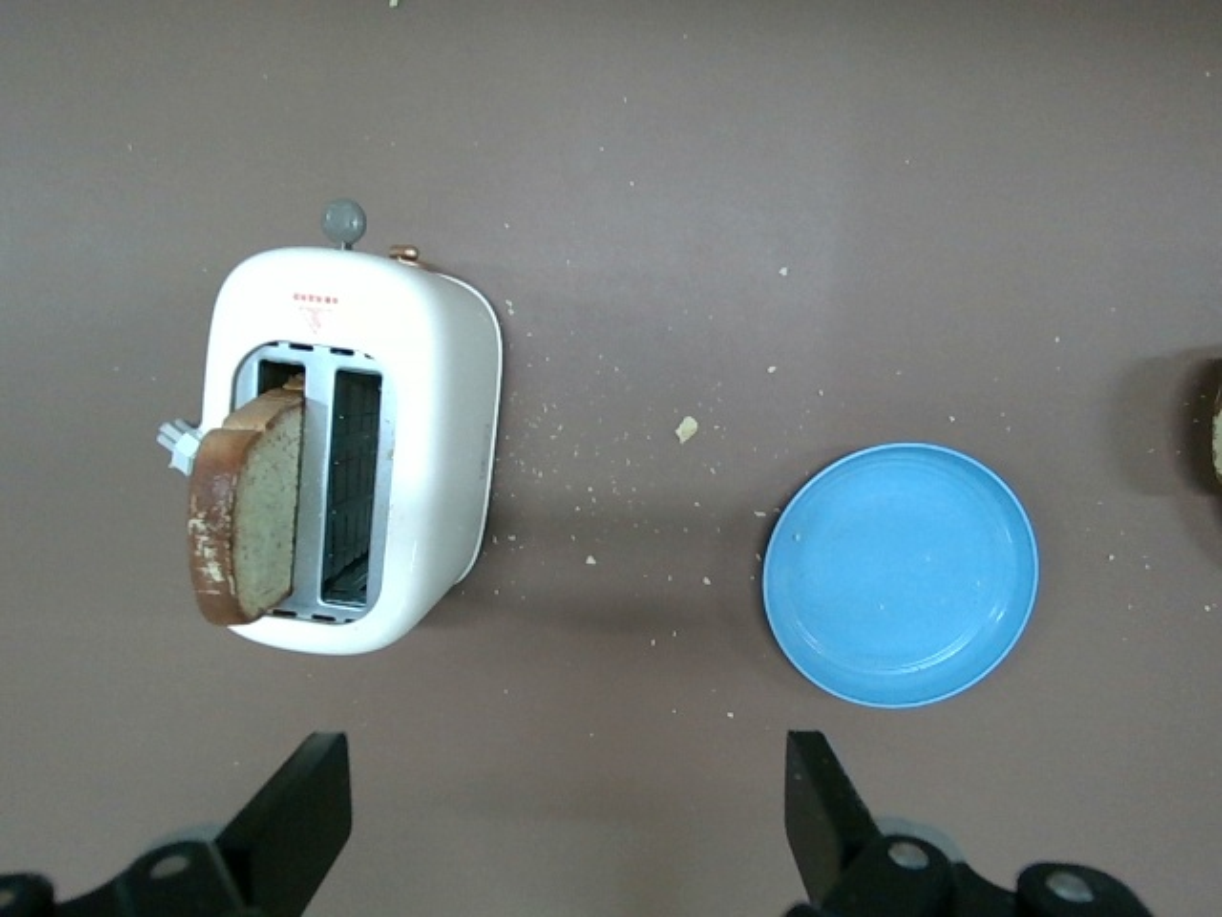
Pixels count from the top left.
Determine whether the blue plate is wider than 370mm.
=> no
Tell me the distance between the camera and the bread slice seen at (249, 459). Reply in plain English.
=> The image puts the bread slice seen at (249, 459) at a depth of 334mm.
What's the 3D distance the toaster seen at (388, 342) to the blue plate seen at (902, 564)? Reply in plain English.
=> The blue plate seen at (902, 564) lies at a distance from the toaster seen at (388, 342) of about 394mm.
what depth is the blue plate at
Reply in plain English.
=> The estimated depth of the blue plate from the camera is 548mm.
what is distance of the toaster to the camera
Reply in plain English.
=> The depth of the toaster is 380mm.
